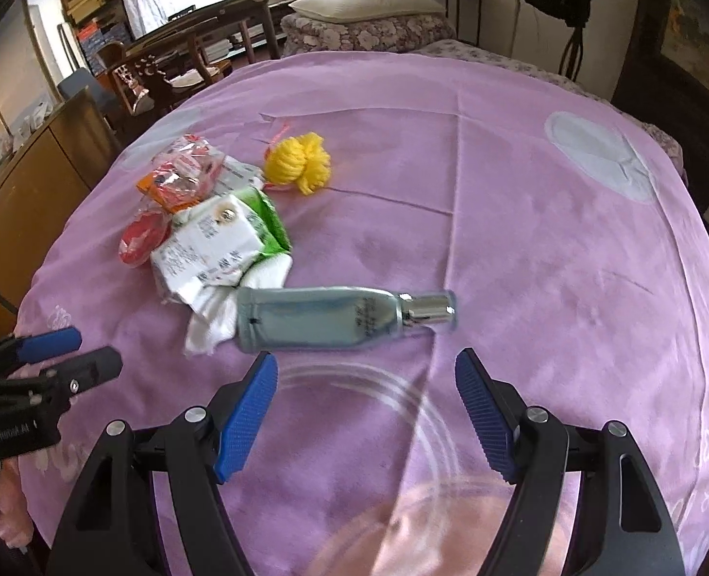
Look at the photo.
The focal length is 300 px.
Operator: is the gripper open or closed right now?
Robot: the gripper is open.
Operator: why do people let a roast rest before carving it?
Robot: resting lets the juices settle back into the meat so fewer run out when it's cut.
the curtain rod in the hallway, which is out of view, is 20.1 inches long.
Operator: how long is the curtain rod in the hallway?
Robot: the curtain rod in the hallway is 20.1 inches long.
Operator: What's the camera's distance to the lilac printed cloth at [512, 171]?
Robot: 21.2cm
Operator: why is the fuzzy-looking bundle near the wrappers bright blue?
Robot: it's actually yellow, not blue.
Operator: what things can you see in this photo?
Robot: there's a bottle with a silver cap, some crumpled wrappers, a yellow bundle, a purple cloth, a wooden chair and a gripper.
